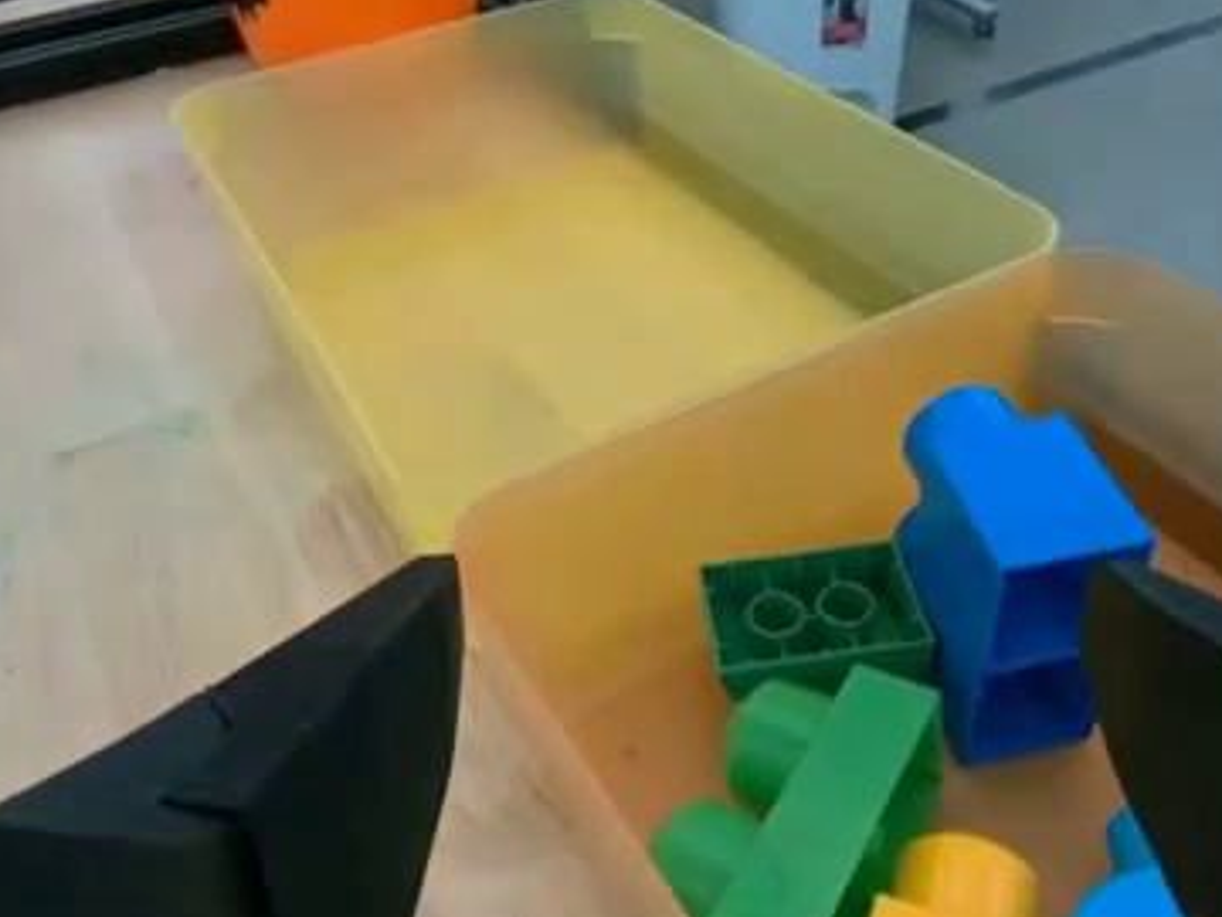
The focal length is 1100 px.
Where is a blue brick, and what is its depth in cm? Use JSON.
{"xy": [1023, 517], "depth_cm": 21.4}
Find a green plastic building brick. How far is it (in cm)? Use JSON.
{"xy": [819, 616], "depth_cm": 24.8}
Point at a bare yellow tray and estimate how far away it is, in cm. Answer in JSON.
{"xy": [571, 219], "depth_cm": 43.4}
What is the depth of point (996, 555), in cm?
20.8
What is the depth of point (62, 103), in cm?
55.3
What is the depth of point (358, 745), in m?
0.078
